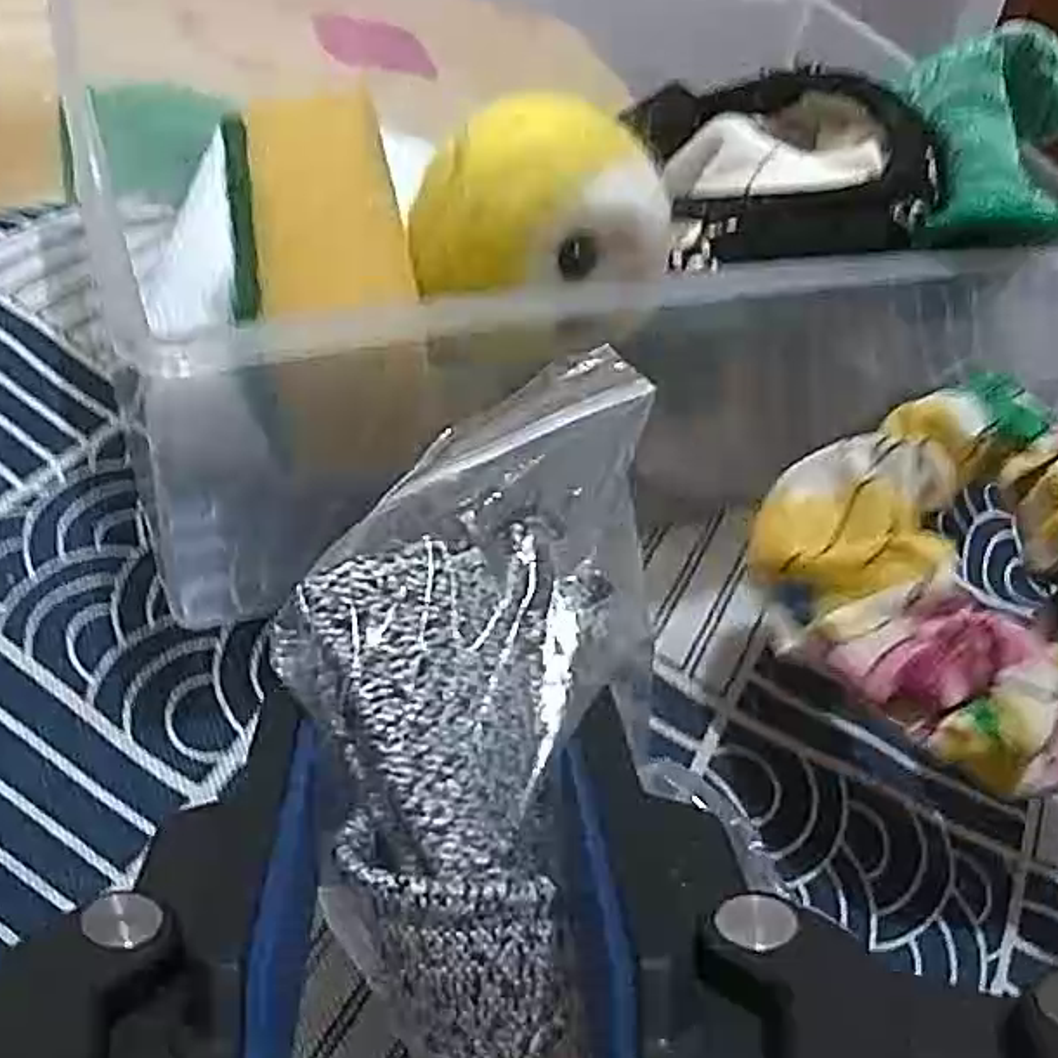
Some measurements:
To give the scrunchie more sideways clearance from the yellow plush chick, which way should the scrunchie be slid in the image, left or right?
right
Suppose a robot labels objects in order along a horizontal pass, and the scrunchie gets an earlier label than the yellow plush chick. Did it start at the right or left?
right
